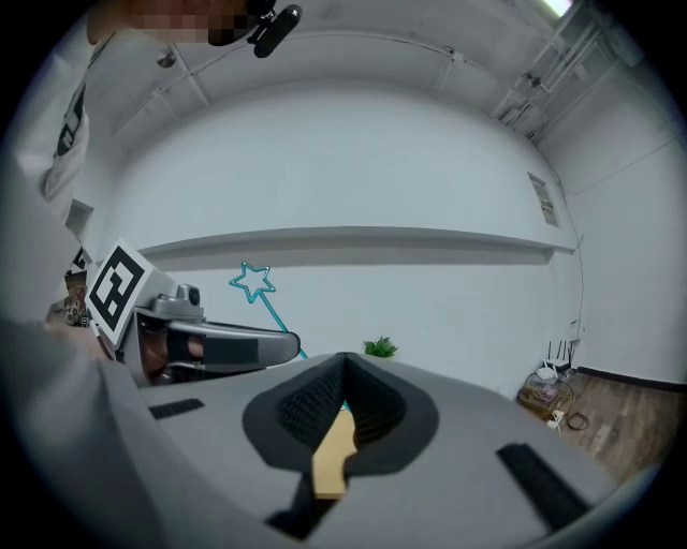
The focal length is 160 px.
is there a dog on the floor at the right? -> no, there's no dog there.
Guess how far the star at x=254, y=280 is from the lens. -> The z-distance from the camera to the star at x=254, y=280 is 87.6 centimetres.
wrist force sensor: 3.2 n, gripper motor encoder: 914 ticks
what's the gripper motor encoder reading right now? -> the gripper motor encoder reads 914 ticks.
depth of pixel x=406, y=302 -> The camera sees pixel x=406, y=302 at a depth of 89.4 centimetres.
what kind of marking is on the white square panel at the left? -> it has a black and white square marker pattern, like a fiducial tag.
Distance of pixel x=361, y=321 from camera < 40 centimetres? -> No.
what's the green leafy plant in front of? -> the plant is in front of a white wall.
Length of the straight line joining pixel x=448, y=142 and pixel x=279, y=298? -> The distance from pixel x=448, y=142 to pixel x=279, y=298 is 160.2 centimetres.
